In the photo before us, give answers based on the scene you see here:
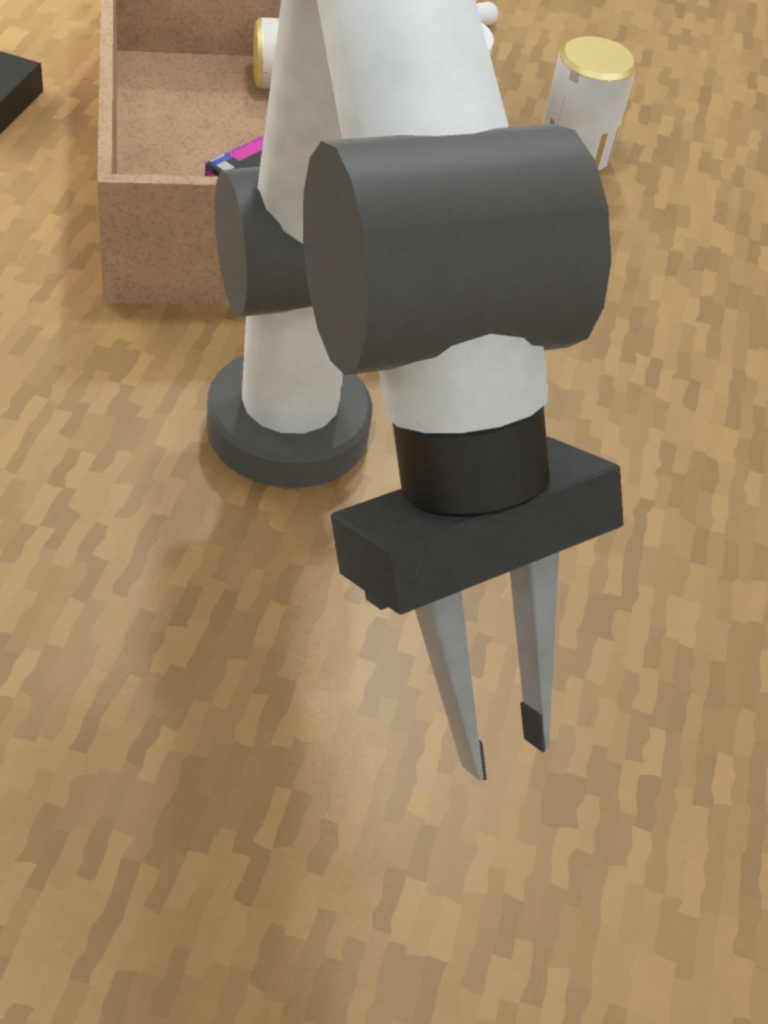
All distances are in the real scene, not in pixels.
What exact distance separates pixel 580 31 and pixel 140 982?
1.16m

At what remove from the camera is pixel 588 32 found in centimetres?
150.6

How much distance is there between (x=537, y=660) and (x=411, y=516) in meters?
0.11

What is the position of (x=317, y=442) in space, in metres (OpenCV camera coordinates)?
(-0.049, -0.051, 0.985)

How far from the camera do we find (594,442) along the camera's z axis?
107.0 cm

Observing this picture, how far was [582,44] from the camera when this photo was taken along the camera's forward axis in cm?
126.6

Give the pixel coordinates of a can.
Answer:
(591, 92)

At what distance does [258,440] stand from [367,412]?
89 mm

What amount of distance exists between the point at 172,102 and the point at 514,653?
0.70 meters

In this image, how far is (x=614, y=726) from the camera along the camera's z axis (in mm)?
893

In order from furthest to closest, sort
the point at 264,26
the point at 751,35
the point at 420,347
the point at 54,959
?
the point at 751,35
the point at 264,26
the point at 54,959
the point at 420,347

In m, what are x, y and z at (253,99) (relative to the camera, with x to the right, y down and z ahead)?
(-0.130, -0.411, 1.331)

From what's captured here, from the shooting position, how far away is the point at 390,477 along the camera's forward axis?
1018mm

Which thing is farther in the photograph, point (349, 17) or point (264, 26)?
point (264, 26)

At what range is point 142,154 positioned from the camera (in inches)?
49.15

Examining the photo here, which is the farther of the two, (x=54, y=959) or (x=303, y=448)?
(x=303, y=448)

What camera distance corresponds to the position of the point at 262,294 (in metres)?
0.86

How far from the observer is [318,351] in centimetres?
93.2
